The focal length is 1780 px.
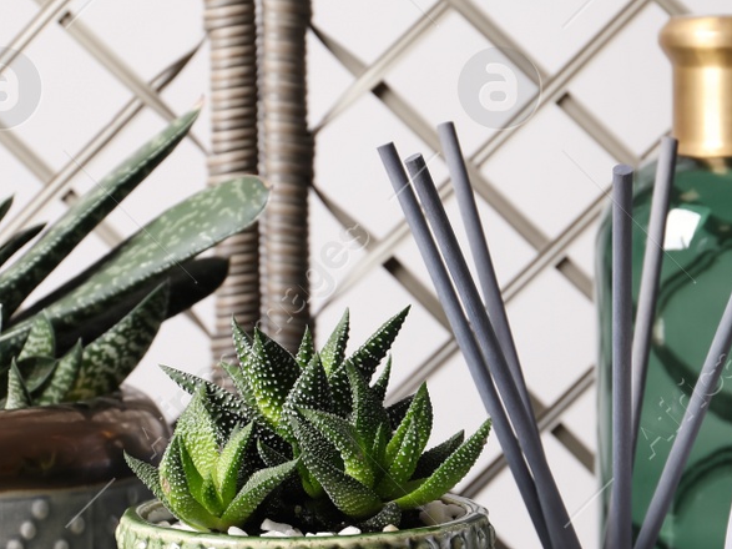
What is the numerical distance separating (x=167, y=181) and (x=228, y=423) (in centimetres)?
43

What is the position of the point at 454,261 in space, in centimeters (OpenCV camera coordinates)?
(3, 0, 61)

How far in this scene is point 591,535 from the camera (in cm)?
91

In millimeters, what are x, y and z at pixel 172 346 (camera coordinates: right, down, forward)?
(-117, 43, 1071)

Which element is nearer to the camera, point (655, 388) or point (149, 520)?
point (149, 520)

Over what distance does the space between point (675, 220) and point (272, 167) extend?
0.58ft

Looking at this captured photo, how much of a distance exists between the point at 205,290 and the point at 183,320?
1.30 feet

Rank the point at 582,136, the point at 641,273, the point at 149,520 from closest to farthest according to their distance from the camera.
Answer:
the point at 149,520
the point at 641,273
the point at 582,136

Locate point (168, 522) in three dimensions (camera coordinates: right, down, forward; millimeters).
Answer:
(-64, 81, 574)

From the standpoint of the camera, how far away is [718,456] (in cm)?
70

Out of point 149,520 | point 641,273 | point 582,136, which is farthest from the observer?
point 582,136

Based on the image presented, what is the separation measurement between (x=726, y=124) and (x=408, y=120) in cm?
15

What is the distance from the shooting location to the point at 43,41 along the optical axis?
2.57 feet

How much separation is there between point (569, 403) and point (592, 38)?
0.16 metres

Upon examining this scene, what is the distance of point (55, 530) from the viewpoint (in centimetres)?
61

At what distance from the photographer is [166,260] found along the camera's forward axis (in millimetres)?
661

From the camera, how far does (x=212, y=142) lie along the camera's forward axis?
77 centimetres

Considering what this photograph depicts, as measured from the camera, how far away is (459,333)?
2.00 ft

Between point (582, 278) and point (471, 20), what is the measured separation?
4.8 inches

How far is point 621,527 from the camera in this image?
24.7 inches

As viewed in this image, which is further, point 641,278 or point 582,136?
point 582,136

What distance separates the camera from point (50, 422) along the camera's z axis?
2.02 ft

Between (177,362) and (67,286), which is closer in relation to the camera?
(67,286)
